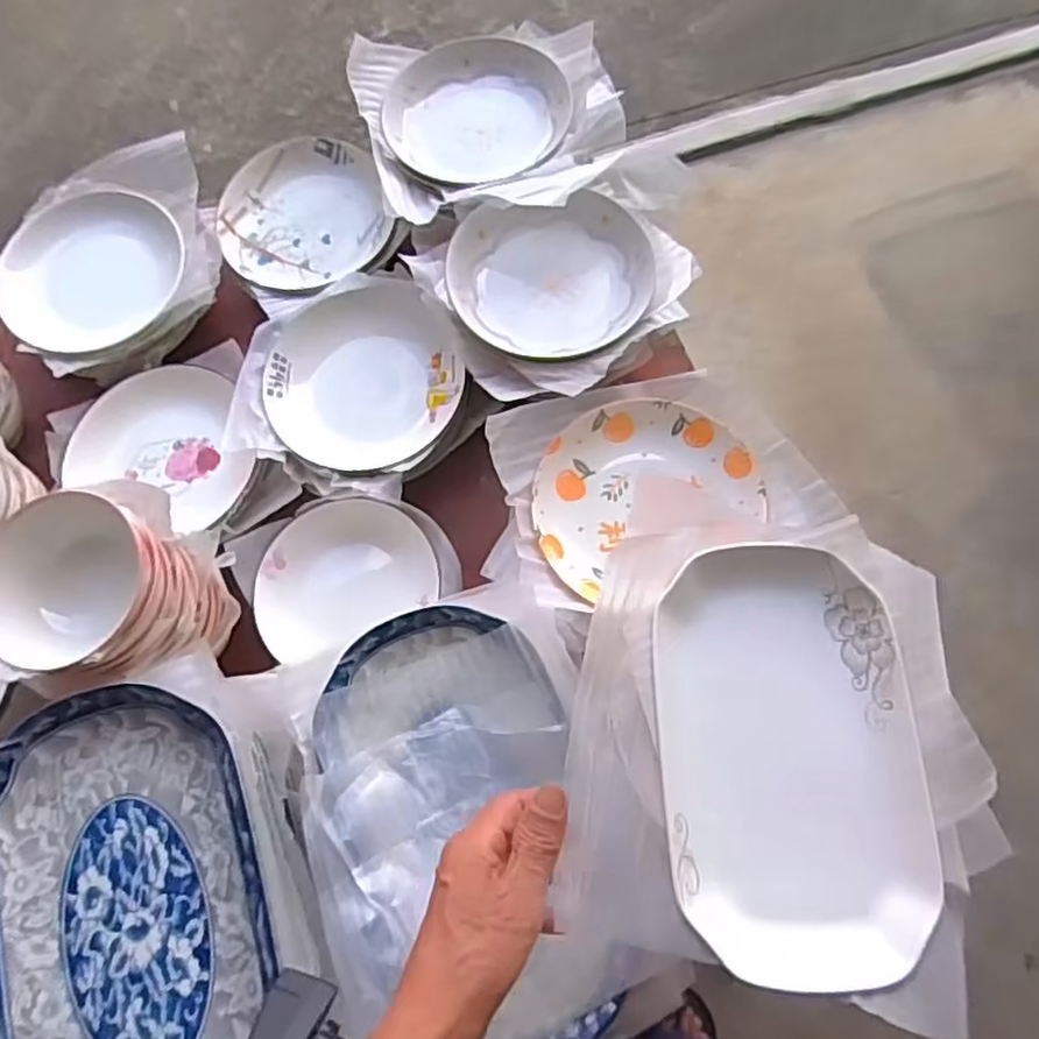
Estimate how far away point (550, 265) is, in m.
0.72
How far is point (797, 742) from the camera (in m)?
0.49
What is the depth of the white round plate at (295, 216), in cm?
84.9
